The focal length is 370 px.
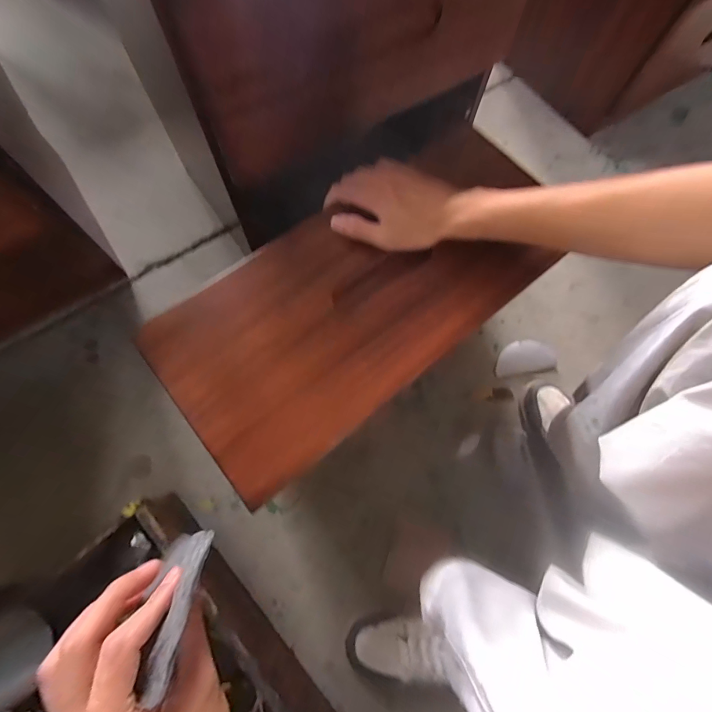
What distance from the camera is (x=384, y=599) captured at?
21.66 inches

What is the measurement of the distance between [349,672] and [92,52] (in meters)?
1.468

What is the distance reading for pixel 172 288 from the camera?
73.9 cm

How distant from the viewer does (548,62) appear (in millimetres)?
1042

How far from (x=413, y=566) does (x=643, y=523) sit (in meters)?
0.382

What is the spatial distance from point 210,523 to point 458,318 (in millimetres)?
501

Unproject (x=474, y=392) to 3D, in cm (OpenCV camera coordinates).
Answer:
(21.9, 6.8, 67.9)

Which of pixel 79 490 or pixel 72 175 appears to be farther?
pixel 72 175

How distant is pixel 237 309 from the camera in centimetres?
35.9

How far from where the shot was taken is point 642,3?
0.816 meters

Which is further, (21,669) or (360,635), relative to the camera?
(360,635)

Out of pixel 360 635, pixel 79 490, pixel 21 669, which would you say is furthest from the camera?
pixel 79 490

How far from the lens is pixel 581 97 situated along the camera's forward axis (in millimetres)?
1136

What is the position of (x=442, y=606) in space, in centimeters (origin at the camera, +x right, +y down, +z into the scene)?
(7.2, 21.0, 30.7)

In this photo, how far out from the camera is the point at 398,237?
0.373 meters

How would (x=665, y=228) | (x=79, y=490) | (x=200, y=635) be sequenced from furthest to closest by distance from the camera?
(x=79, y=490) > (x=665, y=228) > (x=200, y=635)

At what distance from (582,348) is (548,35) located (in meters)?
0.855

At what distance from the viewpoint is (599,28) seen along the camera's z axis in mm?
904

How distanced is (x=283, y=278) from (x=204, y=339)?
0.317 feet

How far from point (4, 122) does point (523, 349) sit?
111.4cm

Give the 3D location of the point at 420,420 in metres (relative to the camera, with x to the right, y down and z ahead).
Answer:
(0.116, 0.115, 0.658)

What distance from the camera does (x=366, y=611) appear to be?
54.5cm

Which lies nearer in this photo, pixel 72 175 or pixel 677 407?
pixel 677 407
